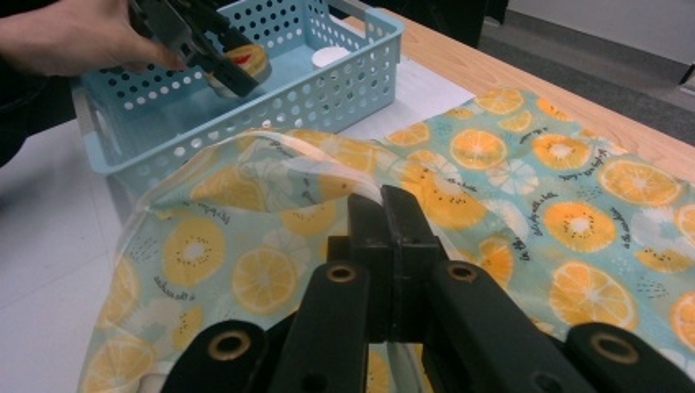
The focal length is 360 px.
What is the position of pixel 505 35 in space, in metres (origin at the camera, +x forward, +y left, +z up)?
(1.694, -0.760, 0.771)

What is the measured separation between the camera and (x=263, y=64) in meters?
0.377

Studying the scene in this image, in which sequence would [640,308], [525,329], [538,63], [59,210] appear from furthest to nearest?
1. [538,63]
2. [59,210]
3. [640,308]
4. [525,329]

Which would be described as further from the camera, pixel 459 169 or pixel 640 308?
pixel 459 169

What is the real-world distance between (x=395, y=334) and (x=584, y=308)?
210 millimetres

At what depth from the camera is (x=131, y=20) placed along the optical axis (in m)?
0.327

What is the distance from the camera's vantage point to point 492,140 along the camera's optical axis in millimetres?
334

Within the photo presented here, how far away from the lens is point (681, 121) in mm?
1201

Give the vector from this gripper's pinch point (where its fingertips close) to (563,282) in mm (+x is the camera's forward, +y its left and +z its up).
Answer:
(130, -139, -53)

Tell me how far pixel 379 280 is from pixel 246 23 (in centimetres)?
45.4

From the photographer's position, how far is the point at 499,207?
0.941 feet

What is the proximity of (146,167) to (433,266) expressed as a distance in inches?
10.38

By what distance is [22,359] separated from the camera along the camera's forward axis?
10.27 inches

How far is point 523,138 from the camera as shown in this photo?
33.0 centimetres

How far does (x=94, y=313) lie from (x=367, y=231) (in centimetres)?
29.0

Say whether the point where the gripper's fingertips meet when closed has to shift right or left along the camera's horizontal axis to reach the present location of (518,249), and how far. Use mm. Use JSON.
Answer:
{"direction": "right", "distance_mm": 115}

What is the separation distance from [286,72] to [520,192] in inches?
12.67

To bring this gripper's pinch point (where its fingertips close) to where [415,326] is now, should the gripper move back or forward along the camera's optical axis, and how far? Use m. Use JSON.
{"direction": "back", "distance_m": 0.030}

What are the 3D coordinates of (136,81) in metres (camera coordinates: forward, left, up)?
(0.414, 0.246, 0.135)

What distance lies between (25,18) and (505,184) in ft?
1.431

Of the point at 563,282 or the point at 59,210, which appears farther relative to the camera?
the point at 59,210

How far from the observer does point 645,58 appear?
1.355 meters

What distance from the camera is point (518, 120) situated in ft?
1.135

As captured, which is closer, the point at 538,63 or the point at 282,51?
the point at 282,51

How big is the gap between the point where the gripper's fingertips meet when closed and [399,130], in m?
0.273

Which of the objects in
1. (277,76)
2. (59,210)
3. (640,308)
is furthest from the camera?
(277,76)

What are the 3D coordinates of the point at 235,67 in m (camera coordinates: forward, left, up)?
(0.337, 0.106, 0.122)
